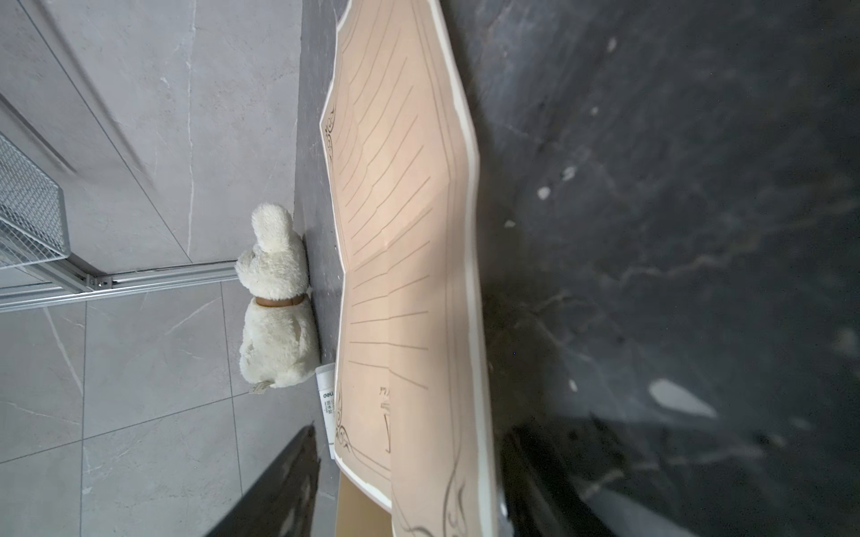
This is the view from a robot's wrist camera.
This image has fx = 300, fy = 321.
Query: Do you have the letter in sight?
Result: Yes.
